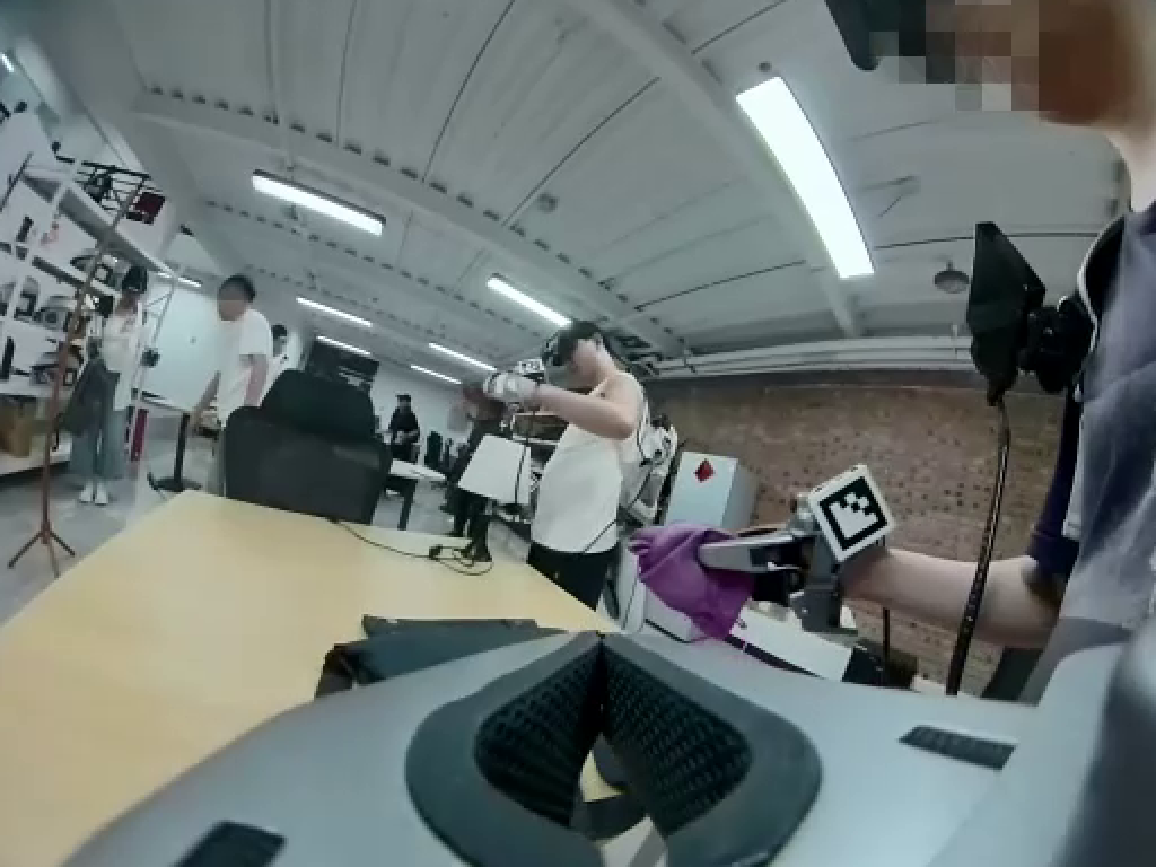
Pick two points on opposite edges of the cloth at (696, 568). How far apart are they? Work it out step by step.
Actual span ≈ 14.1 cm
Edge pixels: (644, 528), (742, 604)
Span in pixels = √((742 − 644)² + (604 − 528)²) = 124 px
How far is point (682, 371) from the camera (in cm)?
360.6
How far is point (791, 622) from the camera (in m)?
2.283
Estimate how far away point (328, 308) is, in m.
4.067
